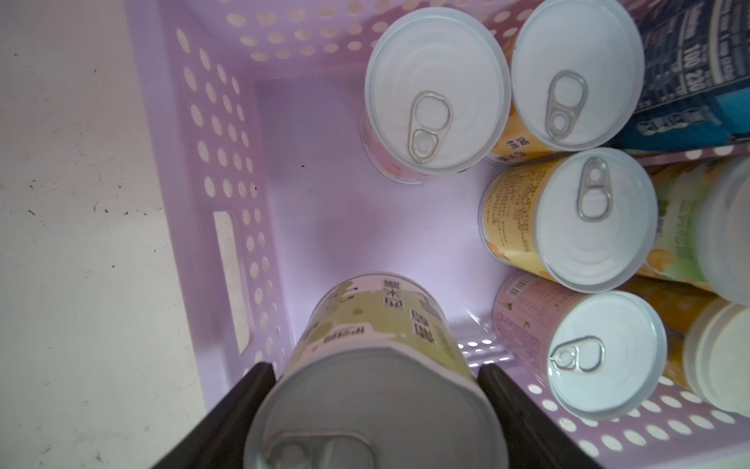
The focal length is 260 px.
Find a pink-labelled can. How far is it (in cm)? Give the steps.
Position in the image: (590, 342)
Edge pixels: (564, 407), (587, 294)
Size in pixels = √((587 - 564)² + (407 - 294)²) = 115 px
Real size ≈ 6.6 cm
Depth = focal length × real size / size in pixels = 260 × 6.6 / 115 = 14.9 cm
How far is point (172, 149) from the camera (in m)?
0.10
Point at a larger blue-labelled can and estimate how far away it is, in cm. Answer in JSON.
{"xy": [675, 113], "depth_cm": 13.5}
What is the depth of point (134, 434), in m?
0.20
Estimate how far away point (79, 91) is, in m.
0.17
